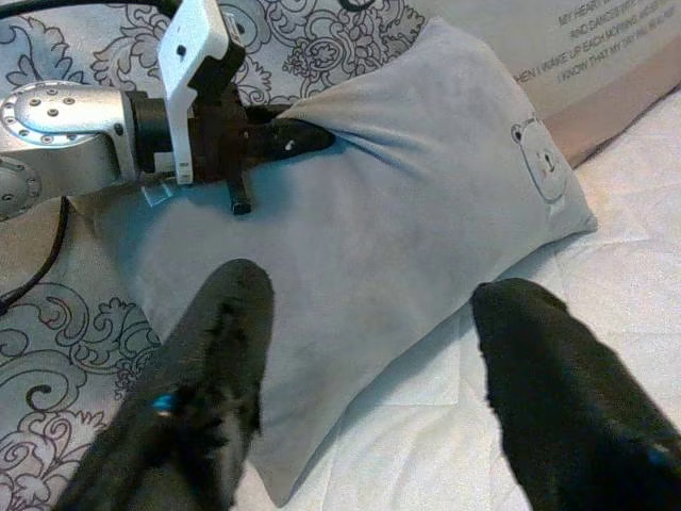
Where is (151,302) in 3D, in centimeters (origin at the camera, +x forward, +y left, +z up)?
(27.2, 12.0, -3.2)

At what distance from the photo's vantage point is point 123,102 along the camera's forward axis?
0.841 feet

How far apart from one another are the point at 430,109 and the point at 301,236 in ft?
0.49

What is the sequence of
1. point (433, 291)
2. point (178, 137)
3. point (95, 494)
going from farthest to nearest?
point (433, 291) → point (178, 137) → point (95, 494)

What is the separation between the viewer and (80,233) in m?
0.31

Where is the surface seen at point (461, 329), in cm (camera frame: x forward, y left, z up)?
(37.9, -10.4, -6.8)

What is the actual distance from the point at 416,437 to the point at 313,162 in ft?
0.68

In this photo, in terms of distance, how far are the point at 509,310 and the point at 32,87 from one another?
0.949 ft

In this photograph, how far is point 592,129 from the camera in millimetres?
586

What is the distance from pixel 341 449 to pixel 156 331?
0.16 metres

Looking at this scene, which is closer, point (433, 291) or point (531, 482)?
point (531, 482)

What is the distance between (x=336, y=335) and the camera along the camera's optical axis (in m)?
0.29

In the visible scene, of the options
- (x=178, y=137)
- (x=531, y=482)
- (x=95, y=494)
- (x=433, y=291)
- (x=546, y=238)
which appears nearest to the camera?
(x=95, y=494)

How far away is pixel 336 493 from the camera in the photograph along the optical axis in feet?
0.96

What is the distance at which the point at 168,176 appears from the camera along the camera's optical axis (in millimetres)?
289

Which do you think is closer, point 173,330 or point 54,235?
point 173,330

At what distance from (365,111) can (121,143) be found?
0.545ft

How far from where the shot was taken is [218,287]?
0.08 meters

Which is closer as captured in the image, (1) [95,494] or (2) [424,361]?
(1) [95,494]

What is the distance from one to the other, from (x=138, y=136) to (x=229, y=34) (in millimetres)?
86

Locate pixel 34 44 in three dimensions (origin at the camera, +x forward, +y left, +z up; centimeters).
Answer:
(30.7, 21.9, 14.8)

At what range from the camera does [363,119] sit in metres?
0.32

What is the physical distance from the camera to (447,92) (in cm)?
35.1
